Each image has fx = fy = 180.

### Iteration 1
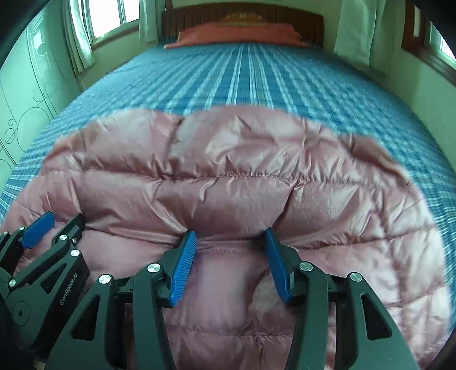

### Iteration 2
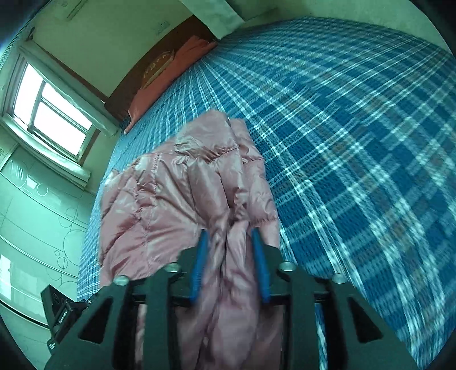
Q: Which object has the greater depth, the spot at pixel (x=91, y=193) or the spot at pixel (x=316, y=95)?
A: The spot at pixel (x=91, y=193).
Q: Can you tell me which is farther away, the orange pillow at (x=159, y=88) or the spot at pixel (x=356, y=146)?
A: The orange pillow at (x=159, y=88).
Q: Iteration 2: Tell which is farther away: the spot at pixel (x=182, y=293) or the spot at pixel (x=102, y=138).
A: The spot at pixel (x=102, y=138).
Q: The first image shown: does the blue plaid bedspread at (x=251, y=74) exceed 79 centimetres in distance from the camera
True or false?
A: False.
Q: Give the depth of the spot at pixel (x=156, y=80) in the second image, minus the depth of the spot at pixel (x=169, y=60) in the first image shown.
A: 50.0 centimetres.
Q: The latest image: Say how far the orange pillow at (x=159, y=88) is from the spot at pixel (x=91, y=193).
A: 213.3 centimetres.
